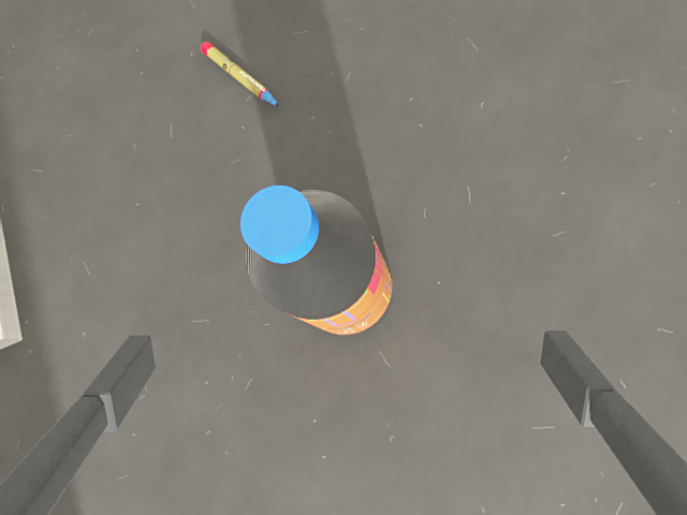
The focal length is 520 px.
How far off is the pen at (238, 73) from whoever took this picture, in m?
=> Approx. 0.424 m.
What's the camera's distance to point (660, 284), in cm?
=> Approx. 33.8 cm.
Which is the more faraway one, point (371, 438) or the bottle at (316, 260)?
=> Point (371, 438).
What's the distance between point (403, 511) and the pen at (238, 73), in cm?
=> Approx. 34.7 cm.
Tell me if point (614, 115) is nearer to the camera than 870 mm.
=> Yes.
